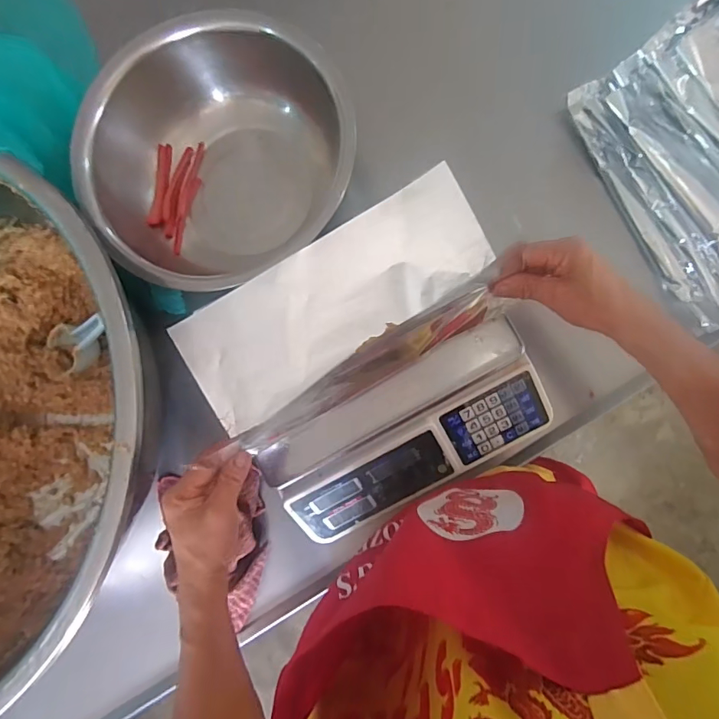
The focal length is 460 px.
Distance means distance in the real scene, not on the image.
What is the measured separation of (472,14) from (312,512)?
801 millimetres

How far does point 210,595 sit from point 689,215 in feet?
2.185

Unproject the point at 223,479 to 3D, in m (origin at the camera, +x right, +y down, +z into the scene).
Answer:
(-0.126, 0.115, 0.449)

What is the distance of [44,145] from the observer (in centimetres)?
57.0

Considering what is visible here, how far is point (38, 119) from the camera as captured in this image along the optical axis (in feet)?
1.874

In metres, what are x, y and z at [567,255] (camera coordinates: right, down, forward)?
(0.187, -0.093, 0.393)

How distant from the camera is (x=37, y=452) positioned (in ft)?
2.147

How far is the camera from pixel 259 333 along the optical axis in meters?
0.526

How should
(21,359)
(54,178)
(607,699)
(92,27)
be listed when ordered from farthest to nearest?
1. (92,27)
2. (21,359)
3. (54,178)
4. (607,699)

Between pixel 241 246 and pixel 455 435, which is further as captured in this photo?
pixel 241 246

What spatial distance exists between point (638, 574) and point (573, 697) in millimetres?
223

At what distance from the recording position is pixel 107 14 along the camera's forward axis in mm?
732

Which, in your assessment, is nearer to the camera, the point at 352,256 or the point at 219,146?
the point at 352,256

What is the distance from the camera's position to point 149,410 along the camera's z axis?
55.8 centimetres

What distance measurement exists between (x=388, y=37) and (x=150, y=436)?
0.704 m

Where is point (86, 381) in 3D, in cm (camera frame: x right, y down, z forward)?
(-37.2, 3.0, 66.2)

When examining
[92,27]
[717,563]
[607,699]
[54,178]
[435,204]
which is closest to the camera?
[607,699]

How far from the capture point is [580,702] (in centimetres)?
18.2

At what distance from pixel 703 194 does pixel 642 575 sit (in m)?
0.438

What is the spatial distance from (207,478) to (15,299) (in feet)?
1.335

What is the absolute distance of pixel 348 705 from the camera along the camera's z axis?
0.274m

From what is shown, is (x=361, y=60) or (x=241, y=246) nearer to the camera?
(x=241, y=246)

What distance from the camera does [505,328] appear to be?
19.42 inches
